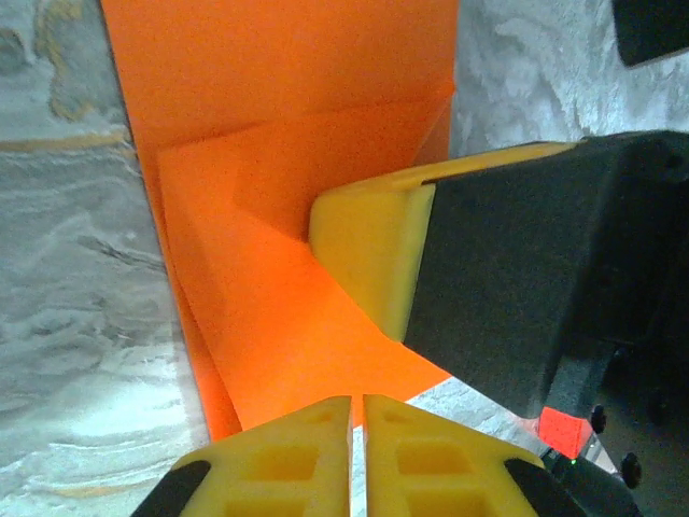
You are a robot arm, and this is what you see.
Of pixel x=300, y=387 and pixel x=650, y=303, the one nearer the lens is pixel x=650, y=303.
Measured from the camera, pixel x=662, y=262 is 8 cm away.
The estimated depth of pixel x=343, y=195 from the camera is 10 cm.
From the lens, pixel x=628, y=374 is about 9 cm away.
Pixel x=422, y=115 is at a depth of 13 cm.
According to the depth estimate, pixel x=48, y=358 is 8 cm from the camera.
